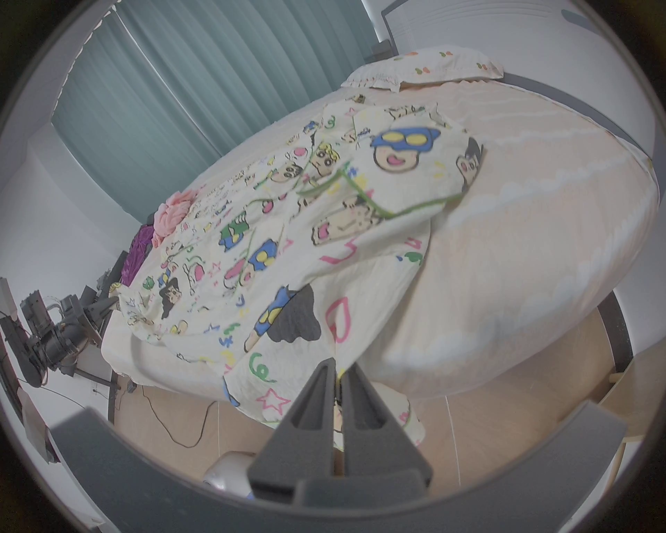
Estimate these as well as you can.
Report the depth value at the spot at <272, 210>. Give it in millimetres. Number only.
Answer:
185
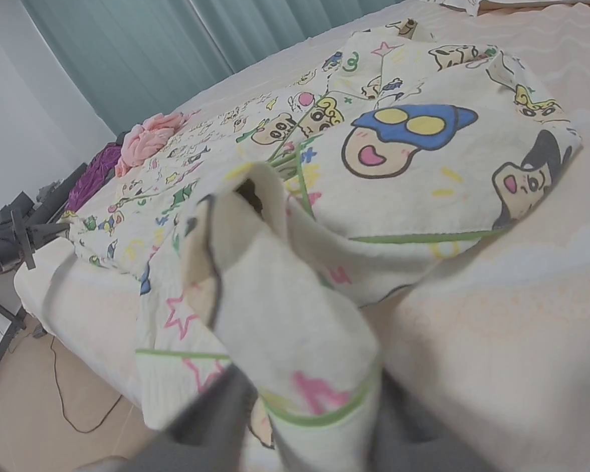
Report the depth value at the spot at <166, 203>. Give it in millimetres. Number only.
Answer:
246
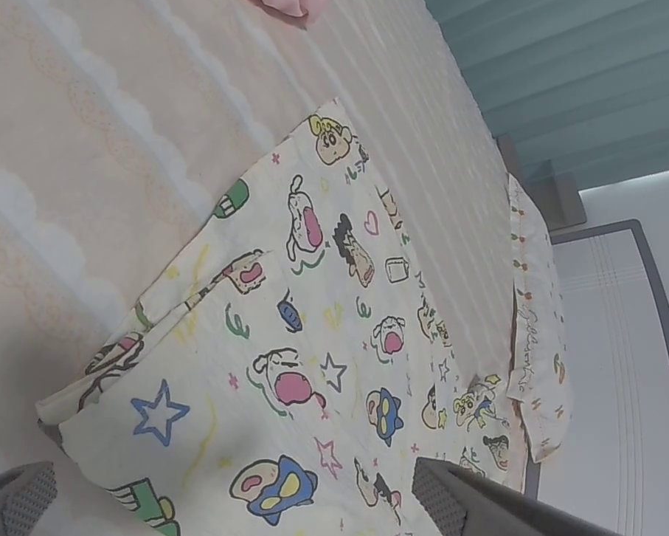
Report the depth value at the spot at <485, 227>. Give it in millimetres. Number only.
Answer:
808
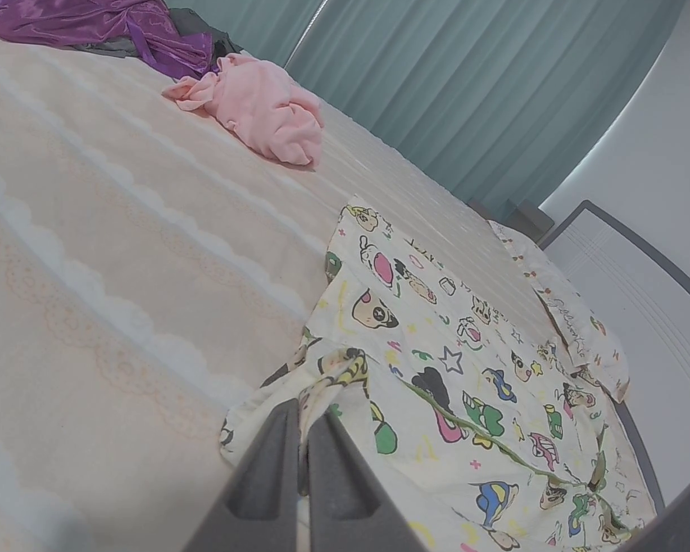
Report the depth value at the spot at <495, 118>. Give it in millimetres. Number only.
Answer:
1370
